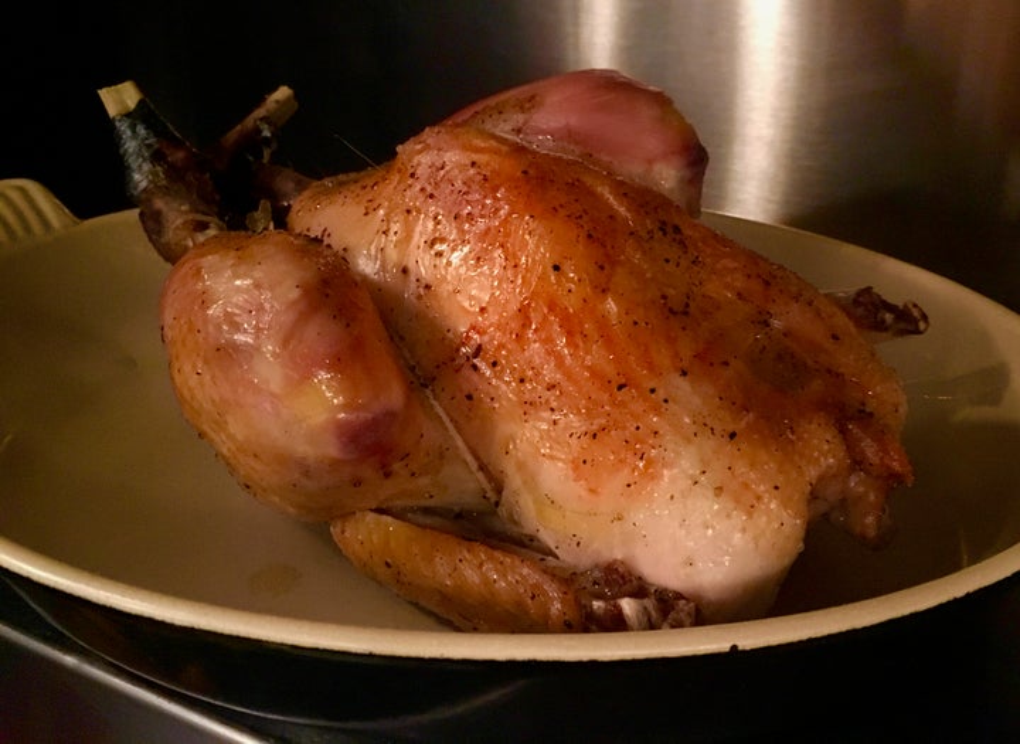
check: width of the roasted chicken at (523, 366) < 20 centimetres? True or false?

True.

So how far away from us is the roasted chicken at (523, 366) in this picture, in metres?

0.400 metres.

